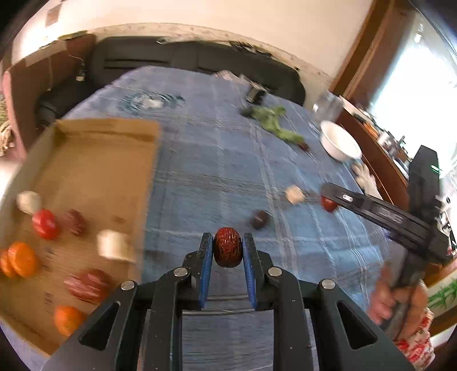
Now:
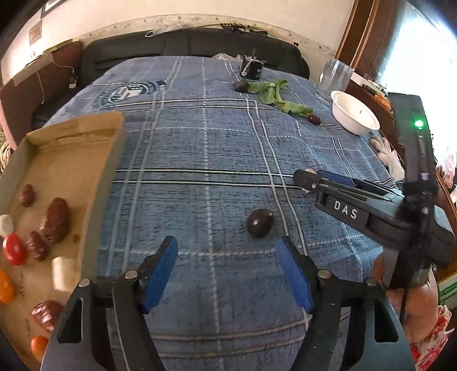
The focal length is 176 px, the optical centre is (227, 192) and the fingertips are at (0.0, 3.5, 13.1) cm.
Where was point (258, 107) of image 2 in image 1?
[259, 132]
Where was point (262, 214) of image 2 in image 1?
[261, 214]
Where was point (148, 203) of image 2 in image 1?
[178, 198]
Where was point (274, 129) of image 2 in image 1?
[271, 152]
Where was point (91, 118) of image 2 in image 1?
[129, 121]
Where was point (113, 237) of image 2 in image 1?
[153, 221]
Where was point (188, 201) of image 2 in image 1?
[207, 200]
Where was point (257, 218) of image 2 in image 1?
[257, 216]
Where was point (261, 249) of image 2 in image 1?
[260, 238]
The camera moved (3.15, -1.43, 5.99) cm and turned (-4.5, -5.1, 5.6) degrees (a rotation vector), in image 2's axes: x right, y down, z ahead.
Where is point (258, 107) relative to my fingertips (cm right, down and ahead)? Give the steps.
In image 1: (259, 132)
Lens distortion: too large to triangulate
Depth by eye ~ 27.1 cm
Right of the camera ~ 5.1 cm
Down from the camera ~ -14.3 cm
Offset = (right, down, depth) - fingertips = (5.1, -14.3, 27.1) - (0.0, 3.5, 13.1) = (5.1, -17.8, 14.0) cm
Between the fingers? no
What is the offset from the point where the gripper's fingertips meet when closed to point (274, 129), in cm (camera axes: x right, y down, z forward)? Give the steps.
In image 1: (271, 152)
Lens distortion: too large to triangulate
Depth by eye ~ 23.8 cm
Right of the camera ~ 6.8 cm
Down from the camera ~ -9.1 cm
Offset = (right, down, depth) - fingertips = (6.8, -9.1, 23.8) - (0.0, 3.5, 13.1) = (6.8, -12.6, 10.7) cm
Between the fingers? no
